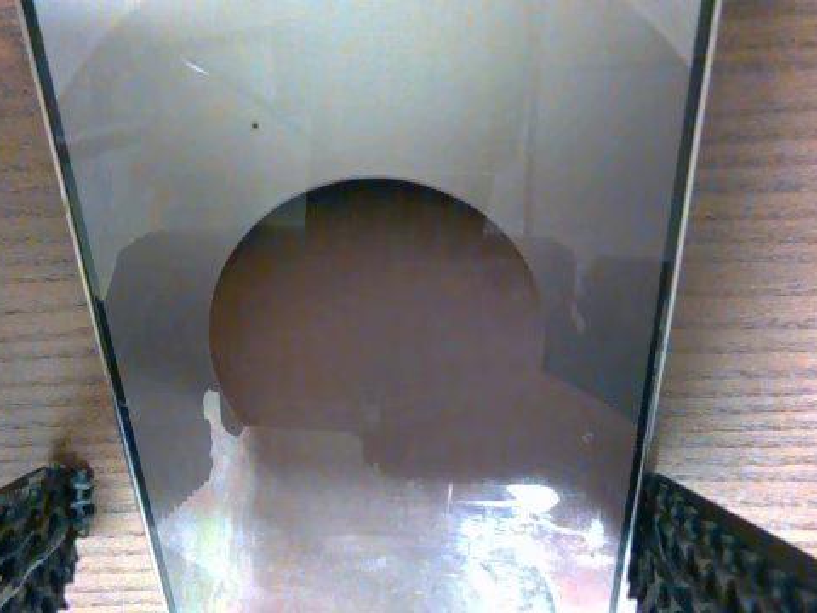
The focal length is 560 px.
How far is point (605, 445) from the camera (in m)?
0.085
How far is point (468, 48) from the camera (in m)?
0.066
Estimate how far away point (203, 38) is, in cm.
6.6
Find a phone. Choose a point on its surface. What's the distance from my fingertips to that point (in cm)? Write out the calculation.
Where the fingertips would meet: pixel (357, 503), depth ≈ 9.5 cm
Phone: pixel (377, 179), depth ≈ 7.1 cm
Forward = object depth − fingertip depth = 7.1 − 9.5 = -2.4 cm
Right of the fingertips ≈ 0.3 cm
Down from the fingertips ≈ -5.0 cm
Total distance = √(forward² + right² + down²) = √((-2.4)² + 0.3² + (-5.0)²) = 5.6 cm
